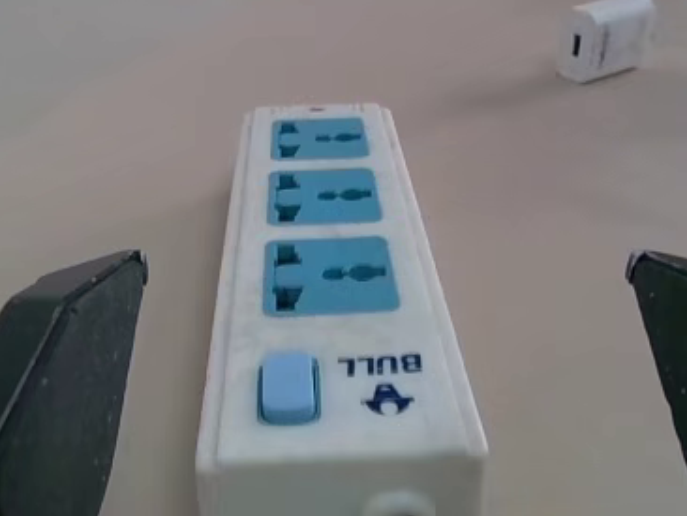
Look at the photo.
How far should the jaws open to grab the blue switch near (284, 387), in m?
0.012 meters
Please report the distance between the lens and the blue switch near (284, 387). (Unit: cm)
14.7 centimeters
